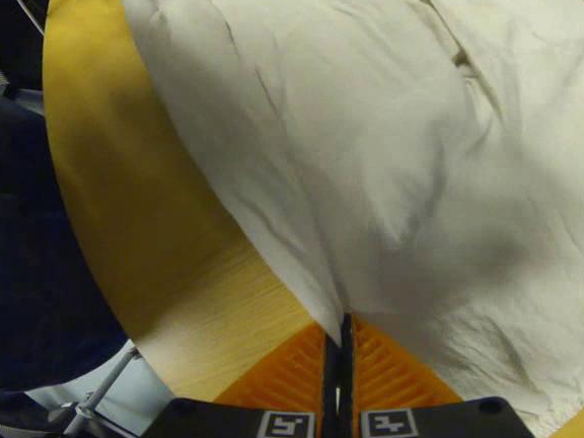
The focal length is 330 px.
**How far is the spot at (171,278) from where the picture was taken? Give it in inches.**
The spot at (171,278) lies at roughly 7.9 inches from the camera.

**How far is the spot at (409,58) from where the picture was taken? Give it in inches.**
The distance from the camera to the spot at (409,58) is 6.4 inches.

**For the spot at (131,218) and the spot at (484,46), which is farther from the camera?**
Of the pair the spot at (131,218) and the spot at (484,46), the one farther out is the spot at (131,218).

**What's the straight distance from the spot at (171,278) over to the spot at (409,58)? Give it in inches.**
The distance of the spot at (171,278) from the spot at (409,58) is about 8.5 inches.

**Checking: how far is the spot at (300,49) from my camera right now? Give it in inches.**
The spot at (300,49) sits 7.1 inches from the camera.

